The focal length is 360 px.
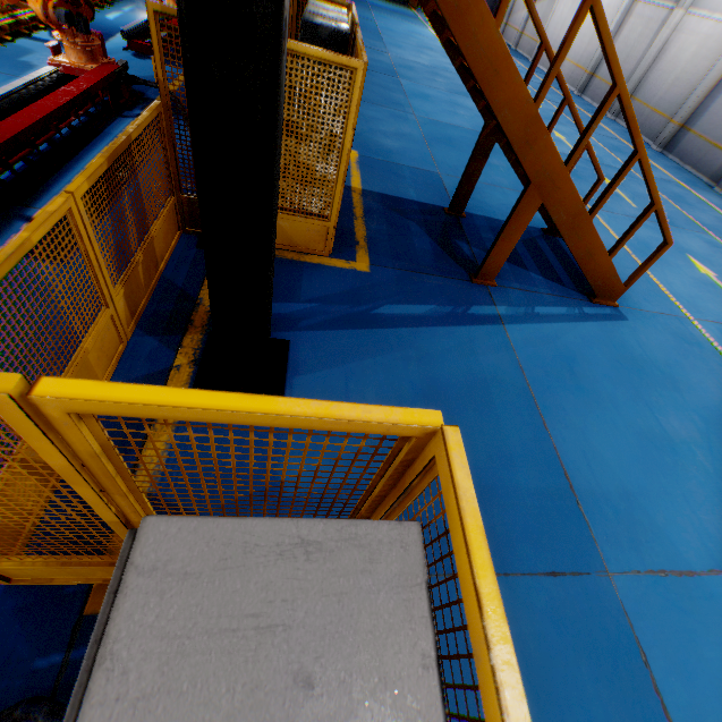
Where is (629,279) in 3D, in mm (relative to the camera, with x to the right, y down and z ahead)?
(4350, -1321, 5891)

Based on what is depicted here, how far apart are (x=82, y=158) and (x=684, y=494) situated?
29.5 feet

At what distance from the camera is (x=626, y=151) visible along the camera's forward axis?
46.7 ft

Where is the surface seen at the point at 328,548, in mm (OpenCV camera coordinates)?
(-70, 397, 769)

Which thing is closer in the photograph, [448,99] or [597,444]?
[597,444]

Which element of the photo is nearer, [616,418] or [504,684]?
[504,684]

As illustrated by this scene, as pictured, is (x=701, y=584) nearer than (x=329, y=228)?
Yes

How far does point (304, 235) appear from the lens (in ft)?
16.3

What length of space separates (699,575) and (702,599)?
221 mm

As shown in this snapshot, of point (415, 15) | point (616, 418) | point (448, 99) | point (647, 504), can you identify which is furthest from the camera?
point (415, 15)

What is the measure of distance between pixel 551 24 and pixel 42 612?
3557 centimetres

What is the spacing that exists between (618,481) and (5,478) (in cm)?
515

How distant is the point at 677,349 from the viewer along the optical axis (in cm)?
577

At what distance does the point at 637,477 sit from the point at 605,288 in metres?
3.34

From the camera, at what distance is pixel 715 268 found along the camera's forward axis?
27.6 ft

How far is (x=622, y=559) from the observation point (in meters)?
3.29

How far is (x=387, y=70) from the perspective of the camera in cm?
1373

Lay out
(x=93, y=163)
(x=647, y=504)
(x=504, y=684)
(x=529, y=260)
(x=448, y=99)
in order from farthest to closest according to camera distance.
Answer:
(x=448, y=99)
(x=529, y=260)
(x=647, y=504)
(x=93, y=163)
(x=504, y=684)

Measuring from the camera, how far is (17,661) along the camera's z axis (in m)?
2.05

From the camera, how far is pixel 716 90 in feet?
45.2

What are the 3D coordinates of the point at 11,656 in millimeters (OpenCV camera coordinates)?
(-1989, 1684, 2057)

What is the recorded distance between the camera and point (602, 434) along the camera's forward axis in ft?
13.8

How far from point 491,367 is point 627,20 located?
2477cm
